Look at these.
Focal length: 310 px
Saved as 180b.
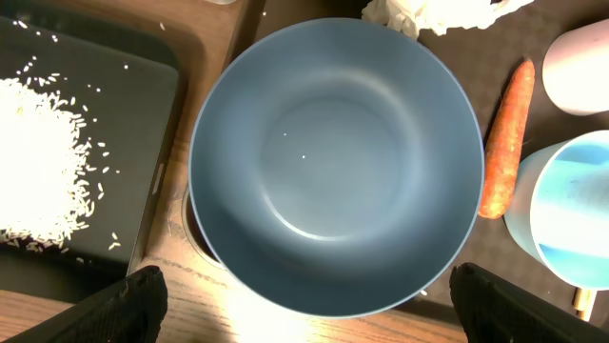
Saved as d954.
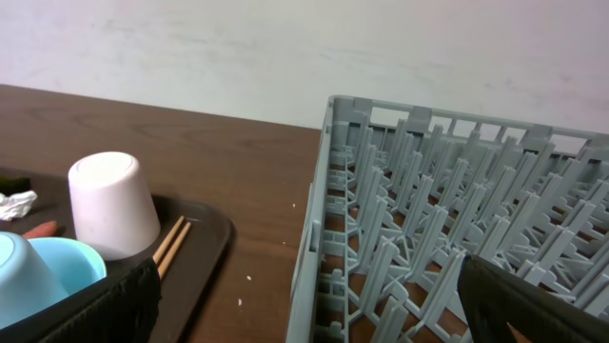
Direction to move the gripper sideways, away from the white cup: right.
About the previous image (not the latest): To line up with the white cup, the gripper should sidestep right.
